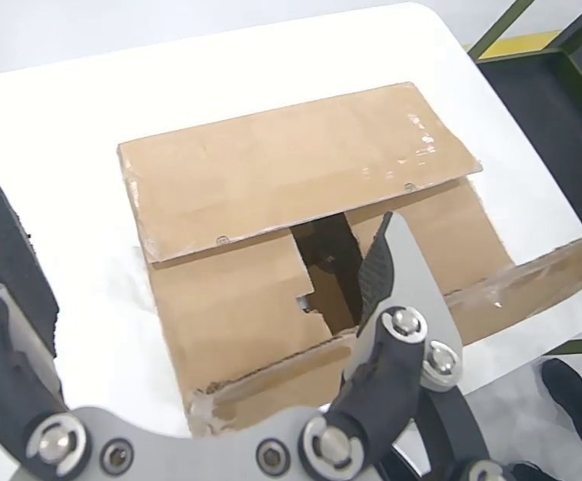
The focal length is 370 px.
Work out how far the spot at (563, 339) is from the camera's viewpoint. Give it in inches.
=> Roughly 22 in from the viewpoint.
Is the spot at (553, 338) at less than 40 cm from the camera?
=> No
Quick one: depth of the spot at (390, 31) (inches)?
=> Looks like 26 in.
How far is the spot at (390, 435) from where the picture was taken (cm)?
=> Roughly 7 cm from the viewpoint.
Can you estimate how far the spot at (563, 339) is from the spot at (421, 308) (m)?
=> About 0.57 m.
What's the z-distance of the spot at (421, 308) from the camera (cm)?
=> About 10 cm from the camera.
